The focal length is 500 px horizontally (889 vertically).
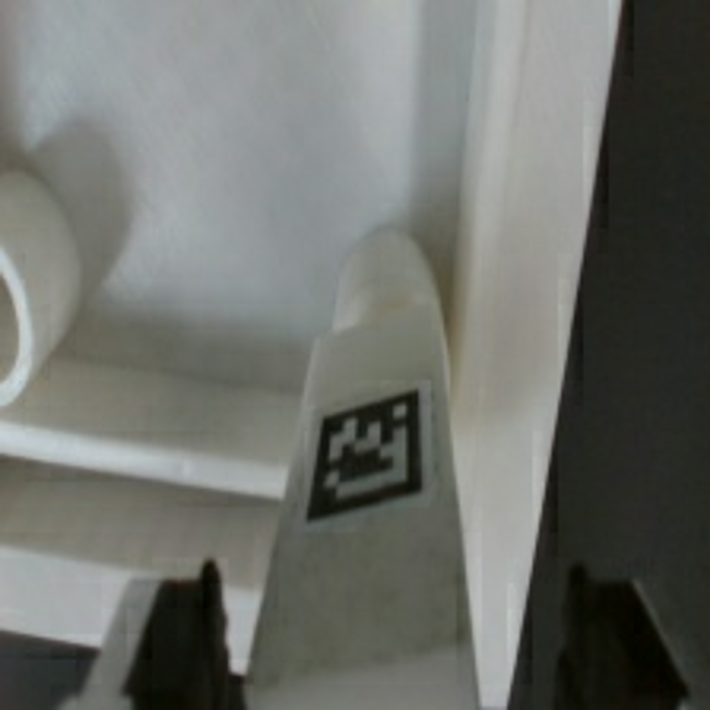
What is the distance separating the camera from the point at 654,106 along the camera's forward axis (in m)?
0.142

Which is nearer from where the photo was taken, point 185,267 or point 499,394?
point 499,394

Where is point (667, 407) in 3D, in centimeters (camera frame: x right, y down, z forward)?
(10.0, 1.1, 16.4)

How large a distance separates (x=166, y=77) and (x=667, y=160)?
14.6 cm

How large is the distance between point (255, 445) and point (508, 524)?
0.079 m

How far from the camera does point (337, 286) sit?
6.23 inches

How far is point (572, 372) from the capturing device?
6.43 inches

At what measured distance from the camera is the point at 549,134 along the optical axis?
120 millimetres

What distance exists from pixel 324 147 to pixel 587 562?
0.124 meters

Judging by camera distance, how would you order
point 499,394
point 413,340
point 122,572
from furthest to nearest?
1. point 122,572
2. point 499,394
3. point 413,340

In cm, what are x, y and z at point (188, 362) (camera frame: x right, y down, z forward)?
(-5.8, 0.3, 16.8)

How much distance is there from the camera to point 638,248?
0.499ft

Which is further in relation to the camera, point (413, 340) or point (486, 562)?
point (486, 562)

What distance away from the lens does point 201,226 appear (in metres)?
0.157

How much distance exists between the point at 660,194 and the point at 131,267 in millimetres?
163

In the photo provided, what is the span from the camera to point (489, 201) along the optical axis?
125 millimetres

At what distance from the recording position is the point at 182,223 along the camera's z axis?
157mm

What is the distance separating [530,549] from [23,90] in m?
0.169

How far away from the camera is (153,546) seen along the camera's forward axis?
0.162m

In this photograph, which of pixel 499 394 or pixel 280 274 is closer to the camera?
pixel 499 394

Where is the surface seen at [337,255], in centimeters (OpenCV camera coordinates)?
(-0.7, -1.7, 15.6)

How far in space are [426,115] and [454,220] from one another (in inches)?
0.76

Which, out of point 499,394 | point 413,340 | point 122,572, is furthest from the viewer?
point 122,572
